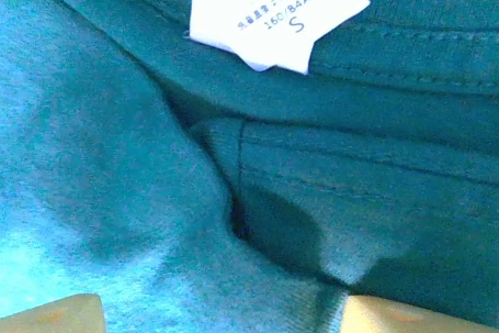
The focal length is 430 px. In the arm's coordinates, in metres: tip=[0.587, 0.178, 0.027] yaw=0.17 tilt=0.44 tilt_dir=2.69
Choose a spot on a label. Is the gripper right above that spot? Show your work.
Label: at (268, 19)
Going straight down, the gripper lands at: (235, 297)
Error right in the picture: about 0.006 m
Error up in the picture: about 0.062 m
Picture right, in the arm's axes = (cos(yaw), sin(yaw)) = (cos(0.17), sin(0.17)) = (0.986, 0.169)
Picture up, in the arm's axes = (-sin(yaw), cos(yaw)) = (-0.169, 0.986)
Move = error right * picture right + error up * picture up = 0.006 * (0.986, 0.169) + 0.062 * (-0.169, 0.986) = (-0.005, 0.062) m
New position = tip + move = (0.587, 0.178) + (-0.005, 0.062) = (0.582, 0.240) m
Length of the move = sqrt((-0.005)^2 + 0.062^2) = 0.062 m
Lined up (within 0.02 m)? 0.062 >= 0.02, so no
